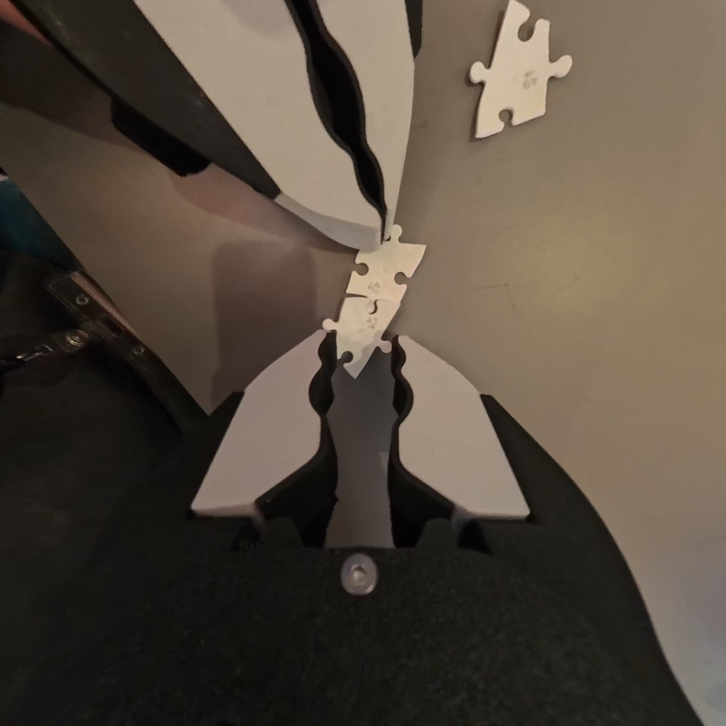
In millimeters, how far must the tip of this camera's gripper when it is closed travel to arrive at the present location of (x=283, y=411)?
66

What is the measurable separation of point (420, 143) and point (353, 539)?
21.2 centimetres

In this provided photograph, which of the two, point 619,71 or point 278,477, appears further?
point 619,71

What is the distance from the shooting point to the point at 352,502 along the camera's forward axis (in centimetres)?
18.1

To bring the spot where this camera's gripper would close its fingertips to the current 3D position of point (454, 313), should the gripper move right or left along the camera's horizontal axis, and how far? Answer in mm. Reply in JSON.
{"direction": "right", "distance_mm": 43}

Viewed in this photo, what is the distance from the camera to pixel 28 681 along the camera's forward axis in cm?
10.5

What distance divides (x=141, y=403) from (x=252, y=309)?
0.300 feet

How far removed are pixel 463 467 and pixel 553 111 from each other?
0.138 m

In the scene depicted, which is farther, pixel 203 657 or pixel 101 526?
pixel 101 526

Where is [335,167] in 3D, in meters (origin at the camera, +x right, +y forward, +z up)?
(-0.008, 0.091, 0.058)

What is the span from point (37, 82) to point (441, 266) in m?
0.204

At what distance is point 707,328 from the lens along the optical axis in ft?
0.424

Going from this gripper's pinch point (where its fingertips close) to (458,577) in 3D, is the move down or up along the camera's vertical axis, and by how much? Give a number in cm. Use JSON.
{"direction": "down", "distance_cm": 4.5}

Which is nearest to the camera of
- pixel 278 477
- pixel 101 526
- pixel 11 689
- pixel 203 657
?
pixel 203 657

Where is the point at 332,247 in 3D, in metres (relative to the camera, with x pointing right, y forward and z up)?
(-0.014, 0.142, 0.054)

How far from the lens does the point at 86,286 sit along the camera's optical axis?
0.177m

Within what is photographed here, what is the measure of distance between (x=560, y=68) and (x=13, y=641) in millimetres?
283

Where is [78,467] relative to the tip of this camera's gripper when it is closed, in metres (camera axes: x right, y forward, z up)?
(-0.134, 0.001, -0.060)

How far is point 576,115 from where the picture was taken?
11.6 centimetres

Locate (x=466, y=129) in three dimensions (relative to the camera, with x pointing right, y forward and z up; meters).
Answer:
(0.042, 0.122, 0.094)

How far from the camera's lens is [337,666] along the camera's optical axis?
40mm

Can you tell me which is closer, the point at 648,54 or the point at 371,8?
the point at 371,8

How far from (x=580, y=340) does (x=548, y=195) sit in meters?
0.064

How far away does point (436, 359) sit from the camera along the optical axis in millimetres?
109

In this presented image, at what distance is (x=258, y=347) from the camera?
162 mm

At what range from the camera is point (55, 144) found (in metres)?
0.147

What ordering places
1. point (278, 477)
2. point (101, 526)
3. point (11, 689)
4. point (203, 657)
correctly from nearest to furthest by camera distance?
point (203, 657), point (278, 477), point (11, 689), point (101, 526)
